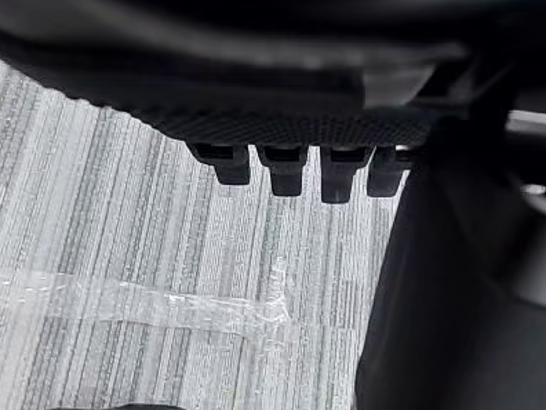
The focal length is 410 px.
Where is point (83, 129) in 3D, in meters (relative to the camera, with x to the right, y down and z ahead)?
(-0.270, -0.107, 0.635)

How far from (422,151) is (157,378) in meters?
0.563

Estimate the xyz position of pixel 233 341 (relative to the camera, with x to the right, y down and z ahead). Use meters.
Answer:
(-0.054, 0.190, 0.563)

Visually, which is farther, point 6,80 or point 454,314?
point 6,80

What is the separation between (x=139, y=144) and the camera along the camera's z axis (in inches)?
25.15

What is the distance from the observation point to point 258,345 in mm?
568

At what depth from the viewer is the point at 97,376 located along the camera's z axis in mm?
528

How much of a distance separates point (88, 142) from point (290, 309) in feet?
1.233

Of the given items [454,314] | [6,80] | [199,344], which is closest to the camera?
[454,314]

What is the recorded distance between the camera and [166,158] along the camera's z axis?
2.091 ft

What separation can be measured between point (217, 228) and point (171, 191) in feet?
0.281

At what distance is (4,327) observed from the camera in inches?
21.07

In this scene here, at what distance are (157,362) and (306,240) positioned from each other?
0.885 ft

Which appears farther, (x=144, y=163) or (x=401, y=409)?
(x=144, y=163)

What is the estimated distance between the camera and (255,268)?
60.2cm

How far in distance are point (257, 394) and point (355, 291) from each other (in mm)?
209

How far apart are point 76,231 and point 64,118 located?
171mm

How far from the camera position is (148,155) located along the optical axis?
0.635 metres

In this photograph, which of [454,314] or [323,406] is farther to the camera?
[323,406]

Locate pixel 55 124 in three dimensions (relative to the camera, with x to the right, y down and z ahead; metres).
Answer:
(-0.305, -0.111, 0.631)

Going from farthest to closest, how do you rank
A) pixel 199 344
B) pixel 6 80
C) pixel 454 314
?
pixel 6 80 > pixel 199 344 > pixel 454 314

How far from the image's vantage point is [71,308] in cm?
55.0

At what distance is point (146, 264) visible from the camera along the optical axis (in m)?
0.580
